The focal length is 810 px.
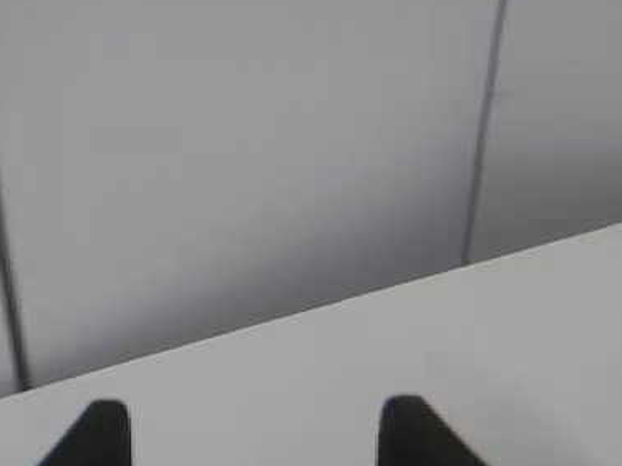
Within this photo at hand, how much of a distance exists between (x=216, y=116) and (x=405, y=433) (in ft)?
1.334

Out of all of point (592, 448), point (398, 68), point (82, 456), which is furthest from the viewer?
point (398, 68)

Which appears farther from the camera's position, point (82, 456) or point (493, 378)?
point (493, 378)

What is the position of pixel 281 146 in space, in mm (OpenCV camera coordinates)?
(-19, -56, 530)

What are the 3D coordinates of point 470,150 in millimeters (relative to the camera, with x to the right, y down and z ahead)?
(116, -61, 615)

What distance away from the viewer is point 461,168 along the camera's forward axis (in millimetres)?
620

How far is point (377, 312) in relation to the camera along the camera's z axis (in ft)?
1.778

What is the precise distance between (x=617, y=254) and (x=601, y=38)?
160 mm

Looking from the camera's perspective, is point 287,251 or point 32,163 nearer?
point 32,163

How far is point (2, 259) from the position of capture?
468 millimetres

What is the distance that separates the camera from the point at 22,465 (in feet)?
1.403

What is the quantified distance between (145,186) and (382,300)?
6.96 inches

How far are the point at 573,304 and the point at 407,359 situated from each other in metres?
0.126

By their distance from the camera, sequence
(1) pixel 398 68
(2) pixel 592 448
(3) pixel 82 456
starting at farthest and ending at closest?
(1) pixel 398 68 > (2) pixel 592 448 > (3) pixel 82 456

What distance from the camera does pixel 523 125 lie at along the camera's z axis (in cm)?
63.1

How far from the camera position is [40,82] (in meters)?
0.430

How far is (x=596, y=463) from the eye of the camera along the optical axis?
0.438 meters

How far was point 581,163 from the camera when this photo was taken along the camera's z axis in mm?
688

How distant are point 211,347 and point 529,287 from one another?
8.65 inches

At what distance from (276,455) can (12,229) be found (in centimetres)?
19.7

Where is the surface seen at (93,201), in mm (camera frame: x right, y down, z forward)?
(-130, -19, 480)

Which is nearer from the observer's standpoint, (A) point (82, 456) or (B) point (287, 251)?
(A) point (82, 456)

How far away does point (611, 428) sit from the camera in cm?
45.9
